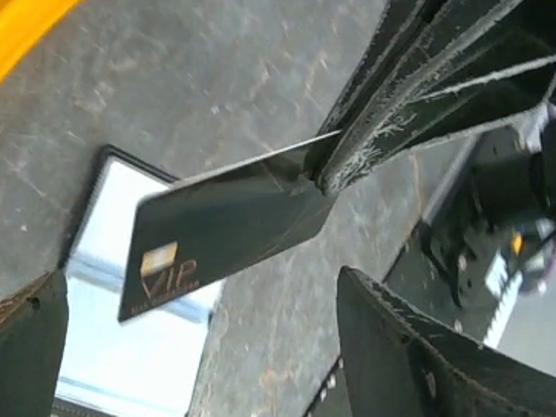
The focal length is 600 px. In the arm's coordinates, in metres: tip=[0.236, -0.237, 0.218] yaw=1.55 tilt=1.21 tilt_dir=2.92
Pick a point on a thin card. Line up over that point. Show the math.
Thin card: pixel (232, 216)
Spot straight below the gripper: (155, 295)
Gap right in the image ≈ 0.017 m
Gap up in the image ≈ 0.021 m
Image right, in the arm's axes = (cos(yaw), sin(yaw)) = (cos(1.55), sin(1.55)) = (0.021, 1.000)
Image up, in the arm's axes = (-sin(yaw), cos(yaw)) = (-1.000, 0.021)
Move = gap right · image right + gap up · image up = 0.017 · (0.021, 1.000) + 0.021 · (-1.000, 0.021) = (-0.021, 0.017) m
Target = tip + move = (0.236, -0.237) + (-0.021, 0.017) = (0.215, -0.220) m
Length of the move = √((-0.021)² + 0.017²) = 0.027 m
Lined up before the move (within 0.02 m)? 0.027 ≥ 0.02, so no
